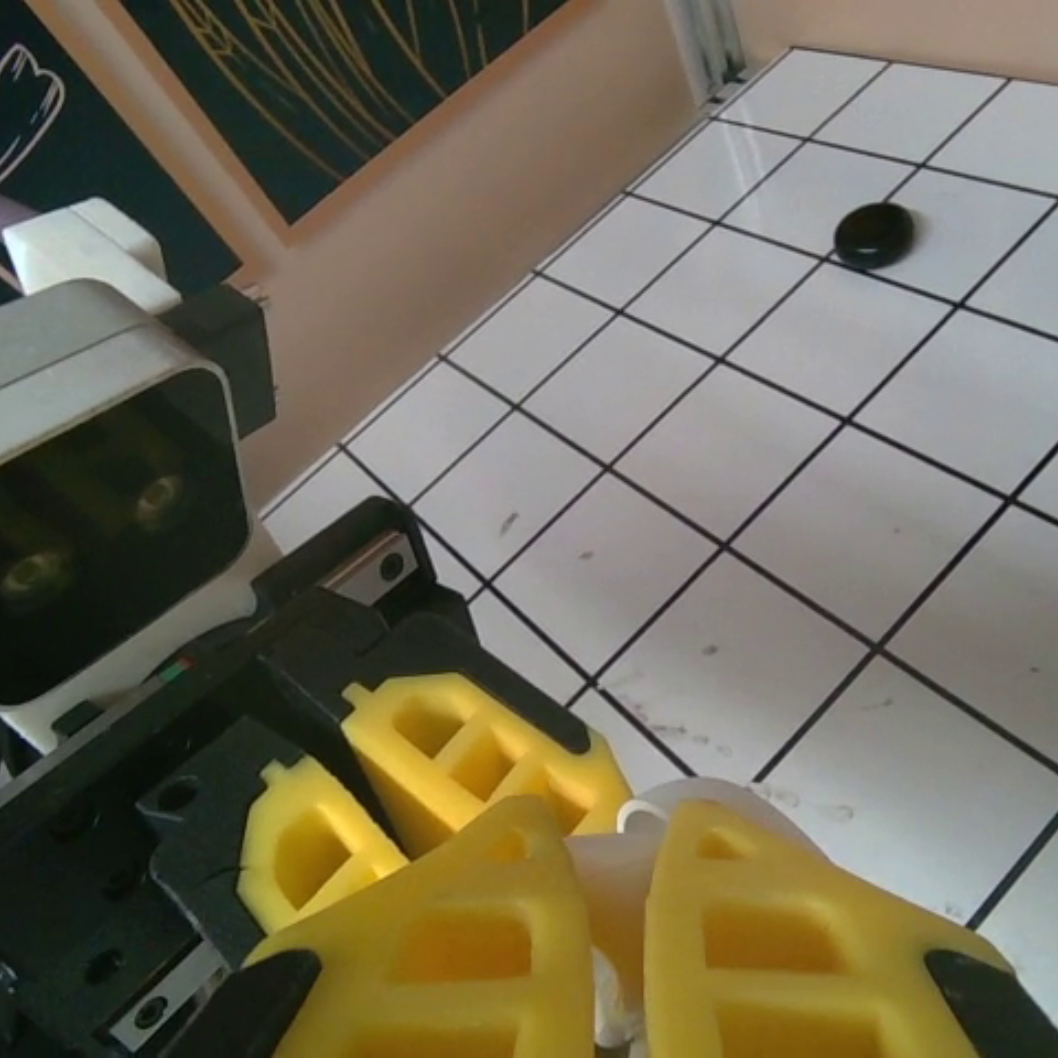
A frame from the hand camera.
Q: please estimate depth for the black puck
Measure in meters. Just the number.
A: 0.537
Q: The black puck: how wide? Measure in meters. Just the number.
A: 0.050
